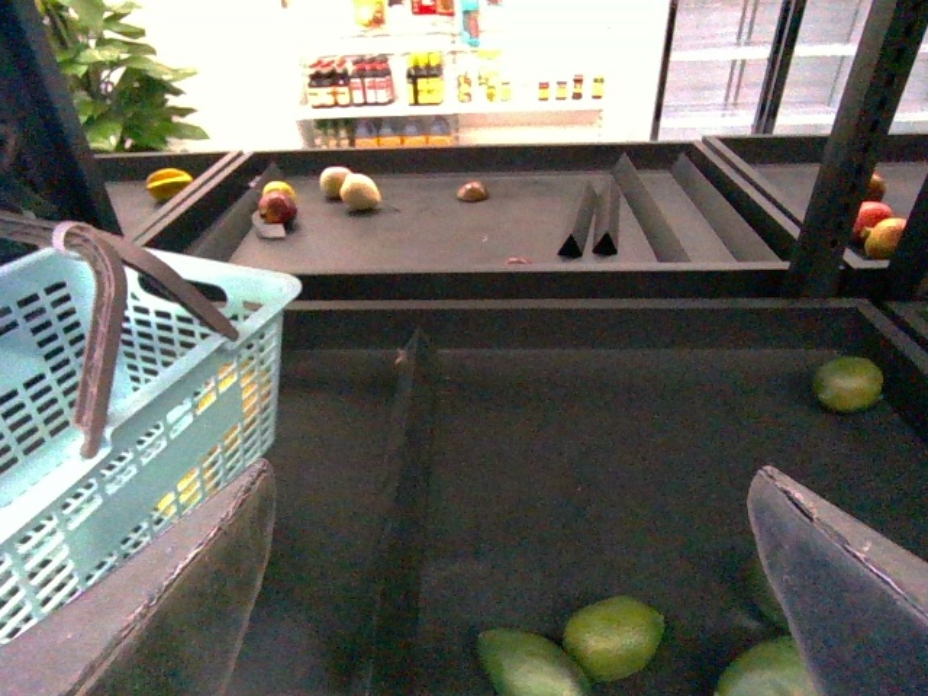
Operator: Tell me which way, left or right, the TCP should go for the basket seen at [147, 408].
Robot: left
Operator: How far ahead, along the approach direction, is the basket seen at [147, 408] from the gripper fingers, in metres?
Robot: 0.228
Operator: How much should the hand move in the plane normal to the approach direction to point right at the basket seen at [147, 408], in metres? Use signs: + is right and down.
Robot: (-0.215, 0.146)
